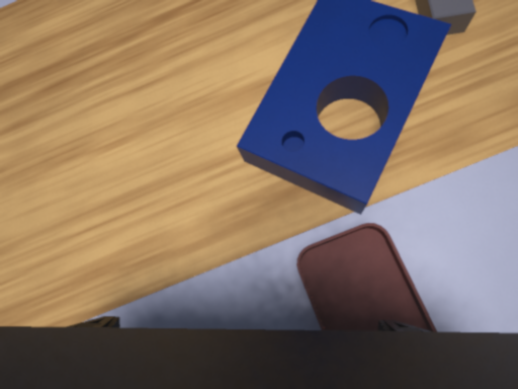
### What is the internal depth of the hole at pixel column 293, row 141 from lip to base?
0.8 centimetres

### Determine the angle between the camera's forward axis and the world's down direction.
17°

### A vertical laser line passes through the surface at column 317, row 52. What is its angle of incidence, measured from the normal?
0°

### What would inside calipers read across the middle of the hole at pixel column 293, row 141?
1.2 centimetres

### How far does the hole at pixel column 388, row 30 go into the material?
0.3 centimetres

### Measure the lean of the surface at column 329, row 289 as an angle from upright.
90°

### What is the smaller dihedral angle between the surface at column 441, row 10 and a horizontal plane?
2°

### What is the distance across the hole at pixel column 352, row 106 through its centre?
3.6 centimetres

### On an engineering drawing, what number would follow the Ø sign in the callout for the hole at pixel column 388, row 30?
2.0 centimetres

